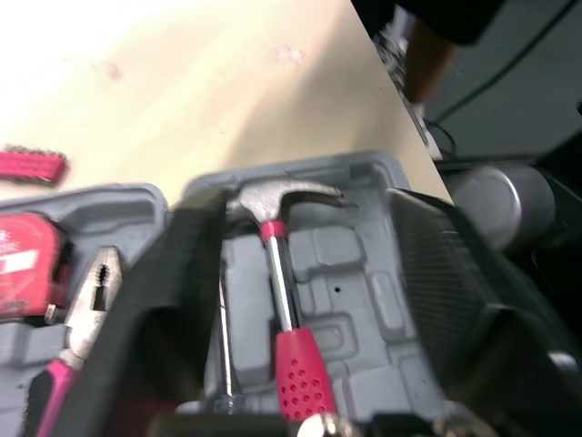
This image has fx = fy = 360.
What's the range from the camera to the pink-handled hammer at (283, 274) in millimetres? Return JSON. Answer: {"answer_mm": 172}
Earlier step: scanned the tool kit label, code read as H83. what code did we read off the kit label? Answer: H83
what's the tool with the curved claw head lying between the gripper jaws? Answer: a claw hammer
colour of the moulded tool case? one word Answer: Grey
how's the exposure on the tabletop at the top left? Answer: It's overexposed, washing out to nearly white in the top left corner.
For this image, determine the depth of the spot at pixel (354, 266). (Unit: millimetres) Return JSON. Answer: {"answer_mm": 180}
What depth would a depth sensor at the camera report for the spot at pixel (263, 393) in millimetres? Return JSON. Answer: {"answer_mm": 150}
